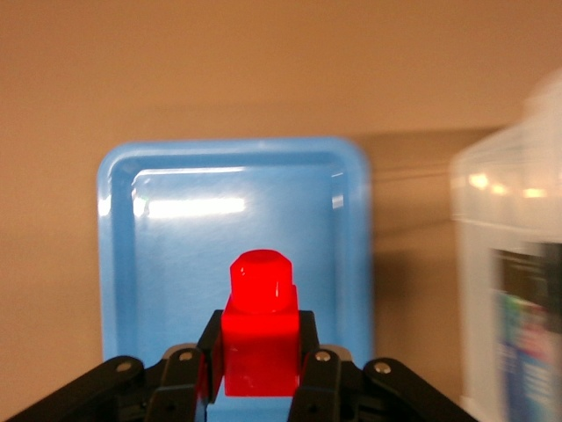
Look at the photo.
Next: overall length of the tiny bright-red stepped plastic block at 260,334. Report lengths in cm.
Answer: Maybe 6.0 cm.
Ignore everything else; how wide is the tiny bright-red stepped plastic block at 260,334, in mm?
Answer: I'd say 31 mm.
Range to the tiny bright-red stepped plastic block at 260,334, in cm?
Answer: I'd estimate 13.2 cm.
